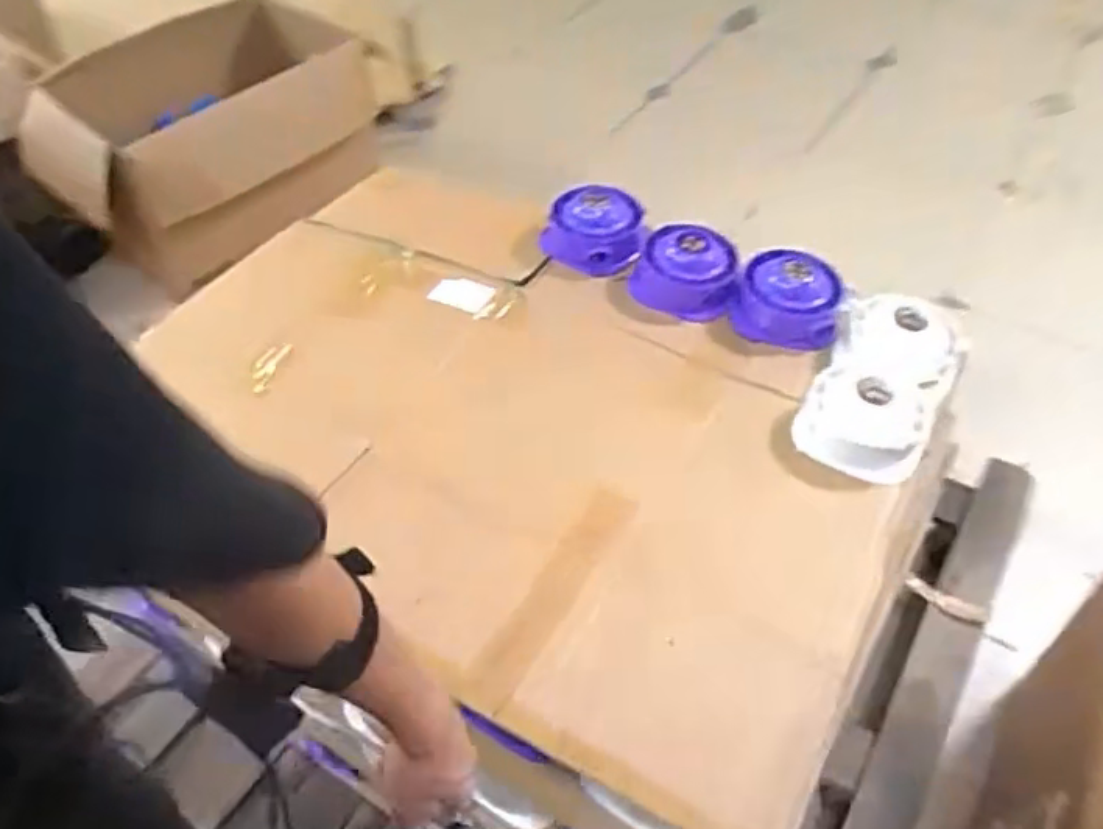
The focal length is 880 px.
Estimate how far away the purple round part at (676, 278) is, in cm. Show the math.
Edge pixels: (638, 255), (733, 288)
Physical span ~ 13.4 cm
Span in pixels = sqrt((733 - 638)**2 + (288 - 255)**2) = 101 px
Depth = focal length * physical span / span in pixels = 880 * 13.4 / 101 = 116.8 cm
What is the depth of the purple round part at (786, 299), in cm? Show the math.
Edge pixels: (731, 299), (844, 299)
Physical span ~ 14.5 cm
Span in pixels = 844 - 731 = 113 px
Depth = focal length * physical span / span in pixels = 880 * 14.5 / 113 = 112.9 cm
